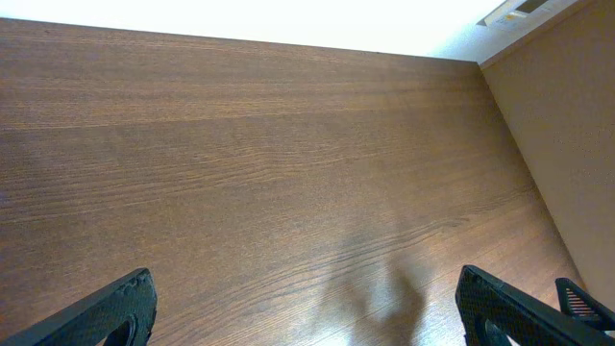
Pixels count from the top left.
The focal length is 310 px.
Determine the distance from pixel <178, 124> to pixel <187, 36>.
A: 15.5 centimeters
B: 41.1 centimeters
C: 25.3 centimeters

A

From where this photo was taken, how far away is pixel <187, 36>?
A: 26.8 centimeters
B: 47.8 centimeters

B

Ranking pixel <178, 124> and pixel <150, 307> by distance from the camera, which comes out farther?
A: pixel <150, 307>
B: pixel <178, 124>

B

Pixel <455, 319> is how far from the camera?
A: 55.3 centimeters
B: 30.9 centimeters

A

